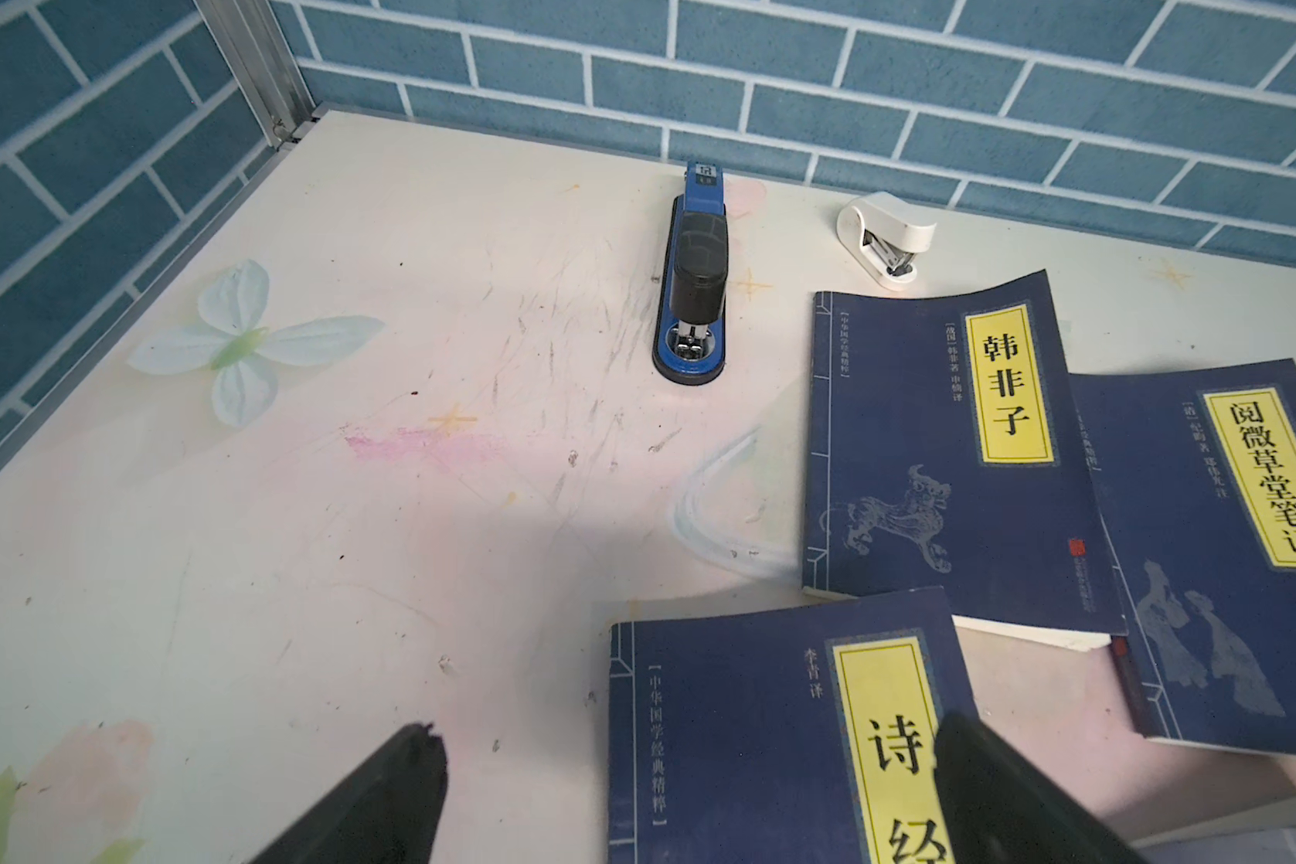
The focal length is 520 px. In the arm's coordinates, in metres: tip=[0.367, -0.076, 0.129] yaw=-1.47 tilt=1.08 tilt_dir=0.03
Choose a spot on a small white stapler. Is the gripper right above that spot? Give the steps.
Small white stapler: at (887, 246)
Where the gripper would land: (650, 770)
Error right in the image ~ 0.142 m
Error up in the image ~ 0.270 m
Image right, in the arm's axes = (cos(yaw), sin(yaw)) = (cos(-1.47), sin(-1.47)) = (0.101, -0.995)
Image up, in the arm's axes = (-sin(yaw), cos(yaw)) = (0.995, 0.101)
Move = error right * image right + error up * image up = 0.142 * (0.101, -0.995) + 0.270 * (0.995, 0.101) = (0.283, -0.114) m
Target = tip + move = (0.367, -0.076) + (0.283, -0.114) = (0.650, -0.190) m
Length of the move = sqrt(0.283**2 + (-0.114)**2) = 0.305 m
Lined up (within 0.02 m)? 0.305 >= 0.02, so no
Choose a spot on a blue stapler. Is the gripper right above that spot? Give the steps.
Blue stapler: at (694, 281)
Where the gripper would land: (650, 770)
Error right in the image ~ 0.011 m
Error up in the image ~ 0.184 m
Image right, in the arm's axes = (cos(yaw), sin(yaw)) = (cos(-1.47), sin(-1.47)) = (0.101, -0.995)
Image up, in the arm's axes = (-sin(yaw), cos(yaw)) = (0.995, 0.101)
Move = error right * image right + error up * image up = 0.011 * (0.101, -0.995) + 0.184 * (0.995, 0.101) = (0.184, 0.008) m
Target = tip + move = (0.367, -0.076) + (0.184, 0.008) = (0.551, -0.068) m
Length of the move = sqrt(0.184**2 + 0.008**2) = 0.184 m
Lined up (within 0.02 m)? 0.184 >= 0.02, so no
